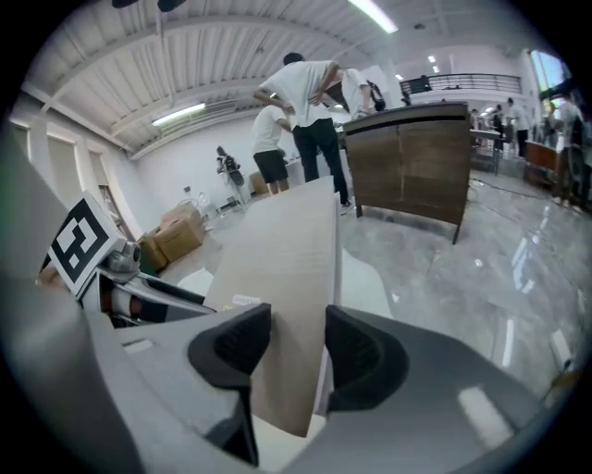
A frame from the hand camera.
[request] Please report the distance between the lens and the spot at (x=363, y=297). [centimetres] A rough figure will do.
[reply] Close to 35 centimetres.
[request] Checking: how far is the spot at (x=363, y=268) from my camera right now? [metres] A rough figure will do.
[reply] The depth is 0.42 metres.
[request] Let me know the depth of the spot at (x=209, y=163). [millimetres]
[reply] The camera is 3241 millimetres from the spot at (x=209, y=163).
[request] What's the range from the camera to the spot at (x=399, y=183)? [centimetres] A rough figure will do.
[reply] It's about 70 centimetres away.
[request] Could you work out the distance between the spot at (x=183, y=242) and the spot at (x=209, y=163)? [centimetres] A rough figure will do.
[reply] About 282 centimetres.
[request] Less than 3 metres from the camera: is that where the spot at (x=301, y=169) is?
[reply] Yes.
